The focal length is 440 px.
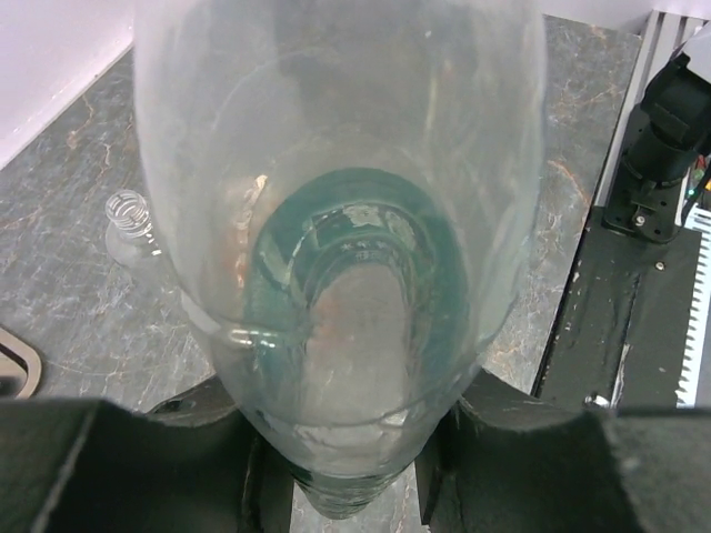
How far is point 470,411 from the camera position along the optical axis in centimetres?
7.1

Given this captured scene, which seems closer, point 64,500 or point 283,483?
point 64,500

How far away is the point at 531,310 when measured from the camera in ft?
1.441

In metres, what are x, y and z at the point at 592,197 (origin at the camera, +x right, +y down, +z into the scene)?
(0.265, -0.082, 0.497)

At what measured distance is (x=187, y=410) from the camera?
7.3 cm

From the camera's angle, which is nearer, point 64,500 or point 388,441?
point 64,500

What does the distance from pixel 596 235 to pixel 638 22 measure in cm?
40.8

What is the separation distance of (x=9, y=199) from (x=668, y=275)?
774 millimetres

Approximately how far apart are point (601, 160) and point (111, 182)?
23.89 inches

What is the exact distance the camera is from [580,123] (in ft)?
1.800

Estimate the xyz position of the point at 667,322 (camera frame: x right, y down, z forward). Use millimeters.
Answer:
(299, 53, 423)

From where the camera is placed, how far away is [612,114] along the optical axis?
553 millimetres

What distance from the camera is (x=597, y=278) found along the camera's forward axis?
0.450 metres

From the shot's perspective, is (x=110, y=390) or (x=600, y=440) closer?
(x=600, y=440)

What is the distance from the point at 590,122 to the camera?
54.9cm

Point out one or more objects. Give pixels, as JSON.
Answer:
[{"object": "clear greenish bottle", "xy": [333, 222]}, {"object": "small clear bottle", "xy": [131, 222]}]

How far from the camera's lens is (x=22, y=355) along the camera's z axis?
0.436m

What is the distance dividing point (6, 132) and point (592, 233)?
75.4 centimetres
